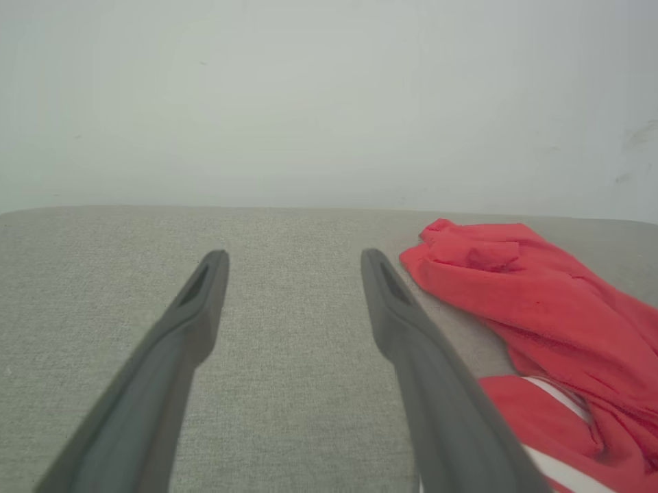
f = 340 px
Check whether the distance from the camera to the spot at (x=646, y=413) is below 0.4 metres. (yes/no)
yes
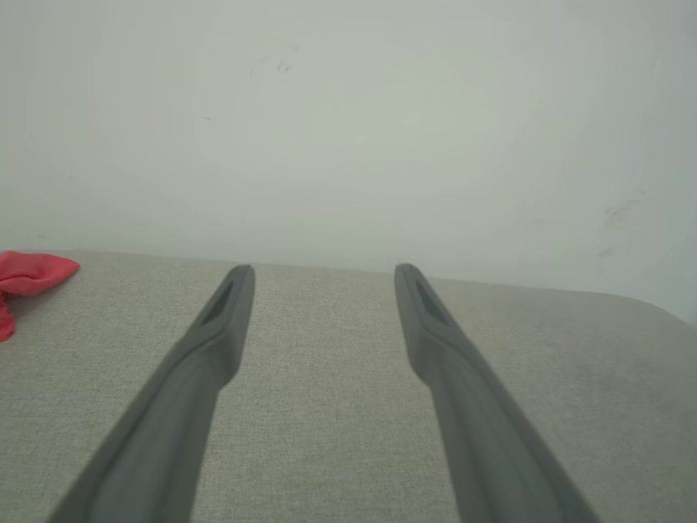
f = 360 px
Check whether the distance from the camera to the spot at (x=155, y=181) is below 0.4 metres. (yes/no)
no
